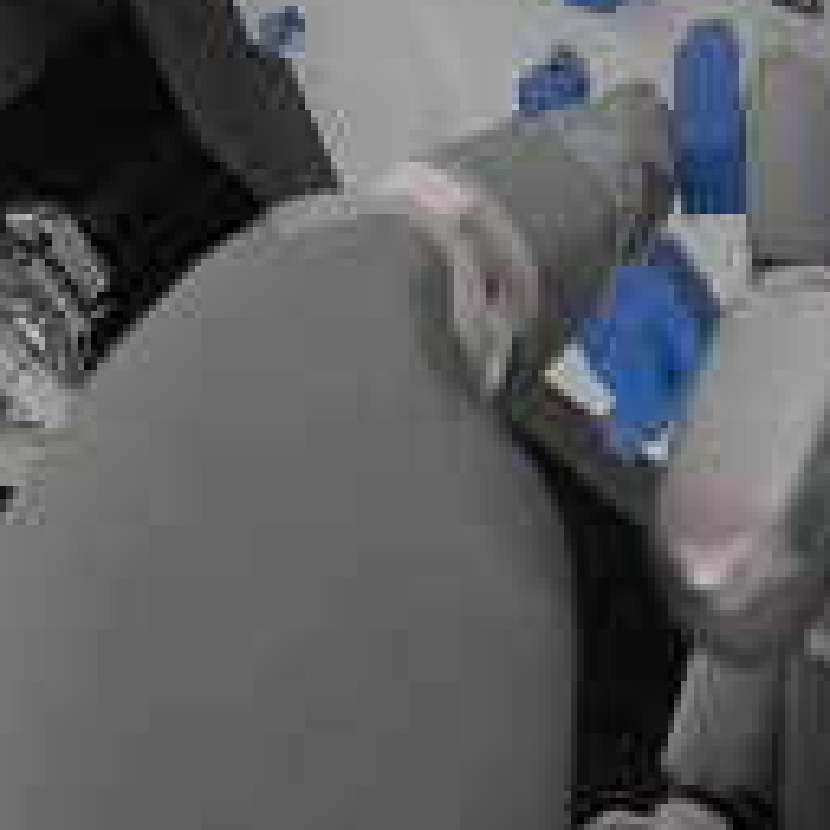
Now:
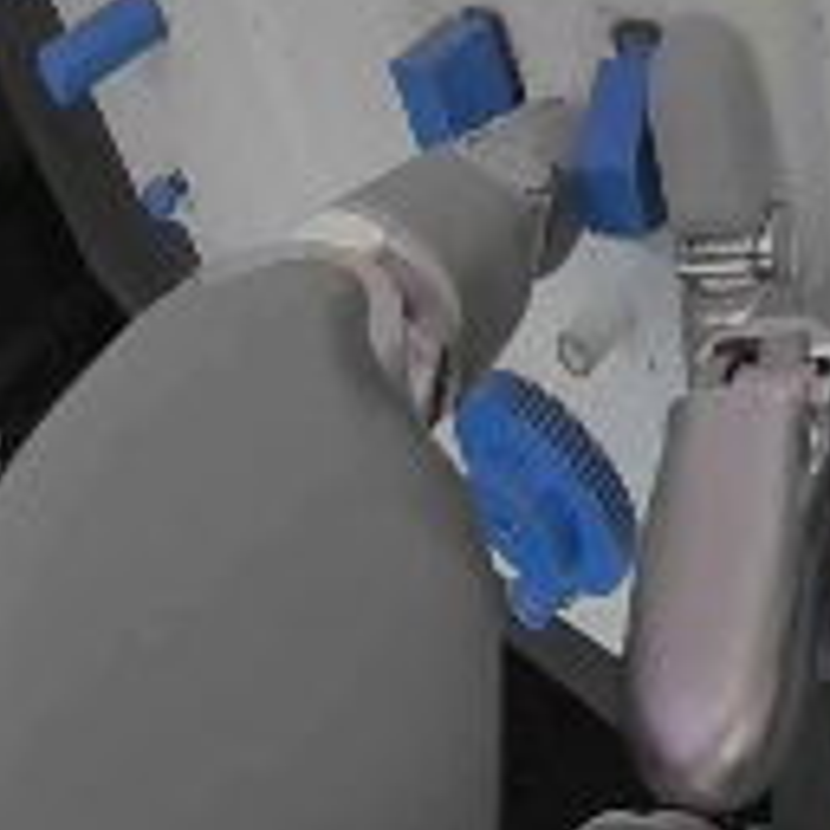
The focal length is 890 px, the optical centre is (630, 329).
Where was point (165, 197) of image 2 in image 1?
[280, 33]
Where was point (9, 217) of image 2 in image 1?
[100, 69]
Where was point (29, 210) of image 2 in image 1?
[120, 63]
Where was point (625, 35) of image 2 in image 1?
out of view
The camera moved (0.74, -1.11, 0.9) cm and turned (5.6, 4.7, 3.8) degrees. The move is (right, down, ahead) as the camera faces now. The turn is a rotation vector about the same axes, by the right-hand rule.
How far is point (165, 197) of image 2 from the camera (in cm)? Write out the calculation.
In image 1: (280, 33)
Lens distortion: too large to triangulate
Depth: about 28.2 cm
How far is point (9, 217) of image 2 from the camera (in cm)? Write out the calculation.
In image 1: (100, 69)
Lens distortion: too large to triangulate
Depth: about 96.4 cm
